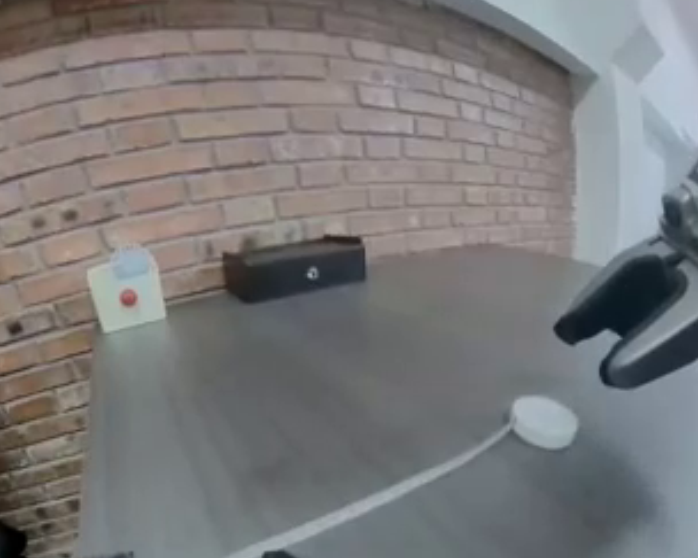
Relative to the camera, point (253, 313) sits at a depth of fifty-four centimetres.
The front-to-back separation from point (184, 476) back to point (21, 175) is twenty-seven centimetres.
Taking depth into account, point (396, 510) and point (389, 549) are three centimetres apart.
Measured from the camera, the tape near (386, 494) is nineteen centimetres away.
Behind point (396, 510), at a greater camera distance, sits point (345, 290), by forty-nine centimetres.
The range offset of point (469, 168) beyond point (389, 549) is one hundred centimetres.
